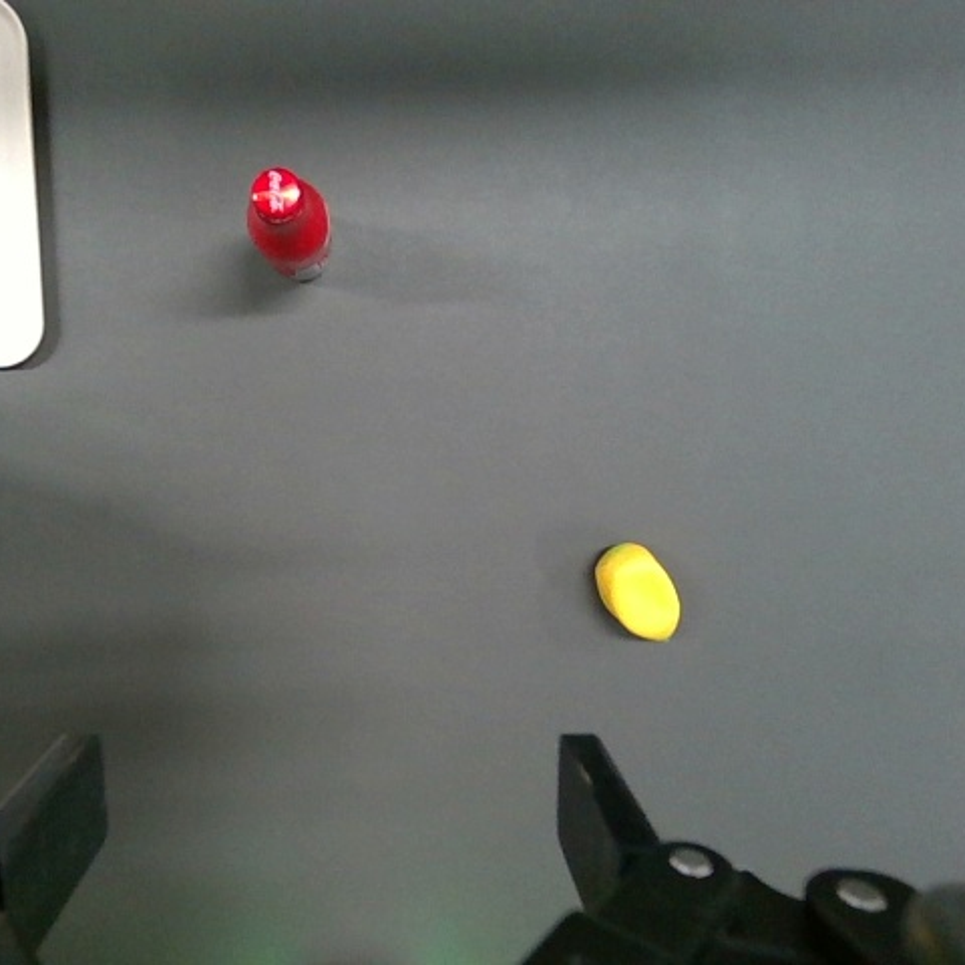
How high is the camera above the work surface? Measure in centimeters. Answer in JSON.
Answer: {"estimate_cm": 62.1}
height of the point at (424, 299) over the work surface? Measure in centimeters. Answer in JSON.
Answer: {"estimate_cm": 0.0}
